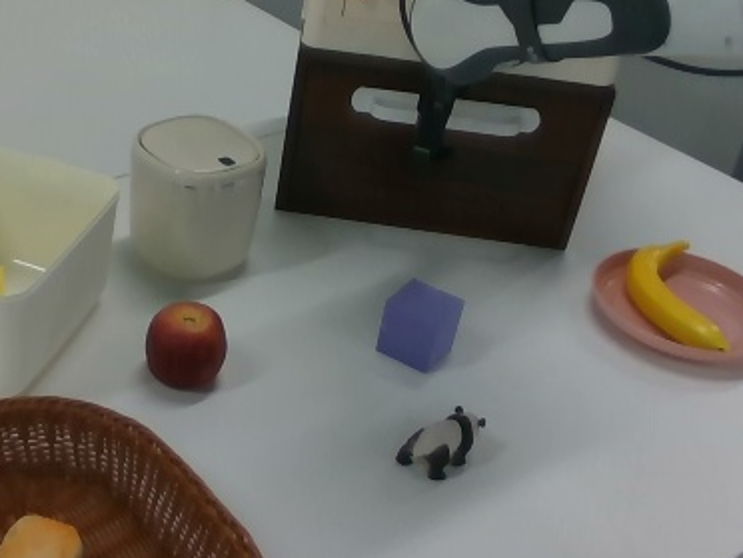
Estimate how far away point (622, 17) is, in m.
0.84
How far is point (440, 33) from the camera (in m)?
0.98
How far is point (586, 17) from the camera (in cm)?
86.4
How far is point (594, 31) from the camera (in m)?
0.86
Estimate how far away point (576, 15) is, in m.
0.87
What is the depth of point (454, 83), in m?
1.19
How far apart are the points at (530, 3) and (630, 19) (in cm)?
8.8
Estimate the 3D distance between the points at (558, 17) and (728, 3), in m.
0.12
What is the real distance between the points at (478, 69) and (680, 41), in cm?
18.3
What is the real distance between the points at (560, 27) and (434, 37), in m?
0.13
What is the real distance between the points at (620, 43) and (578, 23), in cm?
3.6
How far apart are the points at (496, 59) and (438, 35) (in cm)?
5.4
